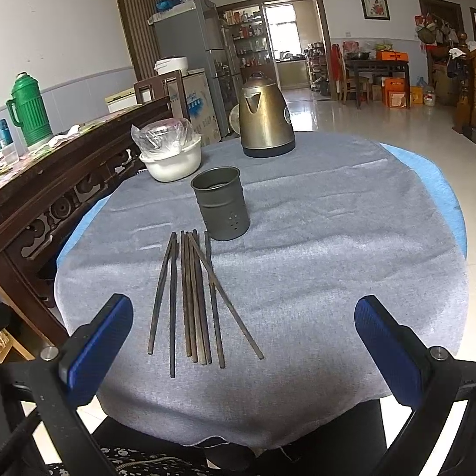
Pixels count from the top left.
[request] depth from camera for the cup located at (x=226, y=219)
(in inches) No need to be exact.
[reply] 17 inches.
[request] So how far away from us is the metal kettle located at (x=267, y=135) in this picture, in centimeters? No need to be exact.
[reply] Its depth is about 70 centimeters.
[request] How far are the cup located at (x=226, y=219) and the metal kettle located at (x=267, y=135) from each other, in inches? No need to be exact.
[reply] Close to 15 inches.
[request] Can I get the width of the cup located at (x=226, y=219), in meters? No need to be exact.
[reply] About 0.07 meters across.
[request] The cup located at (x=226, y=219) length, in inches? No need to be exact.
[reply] 5 inches.
